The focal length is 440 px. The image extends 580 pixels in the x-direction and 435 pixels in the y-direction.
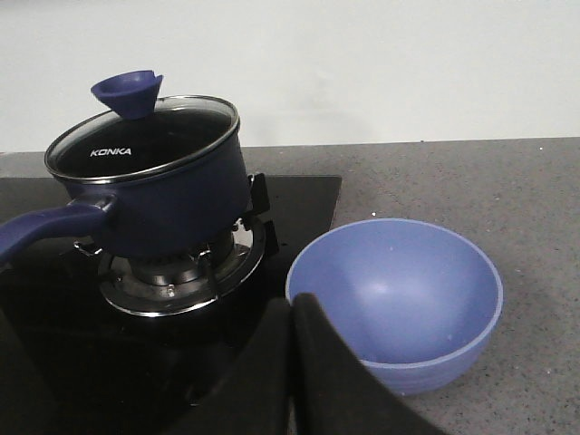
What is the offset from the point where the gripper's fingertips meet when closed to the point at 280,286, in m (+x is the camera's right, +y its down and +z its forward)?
(-0.013, 0.044, 0.312)

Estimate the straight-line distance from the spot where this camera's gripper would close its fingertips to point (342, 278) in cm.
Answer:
25.9

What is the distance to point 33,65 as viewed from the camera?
28.13 inches

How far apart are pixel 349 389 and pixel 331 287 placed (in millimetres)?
294

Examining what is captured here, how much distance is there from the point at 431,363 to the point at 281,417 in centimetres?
21.6

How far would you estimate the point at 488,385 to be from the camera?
318mm

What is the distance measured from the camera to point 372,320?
36.9 cm

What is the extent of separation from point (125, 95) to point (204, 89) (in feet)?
0.991

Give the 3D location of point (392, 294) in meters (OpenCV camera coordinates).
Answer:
(0.084, 0.073, 0.377)

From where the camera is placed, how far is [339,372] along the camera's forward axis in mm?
78

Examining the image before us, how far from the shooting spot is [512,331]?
0.354m

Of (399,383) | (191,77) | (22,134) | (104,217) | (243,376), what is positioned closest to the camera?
(243,376)

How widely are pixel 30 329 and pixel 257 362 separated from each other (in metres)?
0.436

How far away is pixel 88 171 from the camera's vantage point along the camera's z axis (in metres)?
0.355

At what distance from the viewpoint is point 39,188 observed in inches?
26.53

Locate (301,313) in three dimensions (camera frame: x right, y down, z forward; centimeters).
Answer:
(0.2, 2.4, 10.1)

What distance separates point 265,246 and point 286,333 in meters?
0.383

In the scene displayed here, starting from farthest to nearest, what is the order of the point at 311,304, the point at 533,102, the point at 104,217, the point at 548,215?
the point at 533,102 → the point at 548,215 → the point at 104,217 → the point at 311,304

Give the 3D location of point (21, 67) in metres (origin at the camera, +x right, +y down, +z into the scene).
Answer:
(-0.439, -0.227, 0.722)

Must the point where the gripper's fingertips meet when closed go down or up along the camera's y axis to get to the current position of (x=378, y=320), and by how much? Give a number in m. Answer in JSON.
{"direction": "down", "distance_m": 0.061}

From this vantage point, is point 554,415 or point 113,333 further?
point 113,333

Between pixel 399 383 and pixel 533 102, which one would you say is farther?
pixel 533 102

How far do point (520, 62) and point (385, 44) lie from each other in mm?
167

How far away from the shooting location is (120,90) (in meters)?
0.408

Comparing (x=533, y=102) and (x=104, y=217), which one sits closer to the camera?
(x=104, y=217)

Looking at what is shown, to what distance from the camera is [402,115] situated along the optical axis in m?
0.631

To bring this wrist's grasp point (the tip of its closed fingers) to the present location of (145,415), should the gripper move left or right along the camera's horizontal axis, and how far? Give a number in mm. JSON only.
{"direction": "left", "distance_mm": 111}
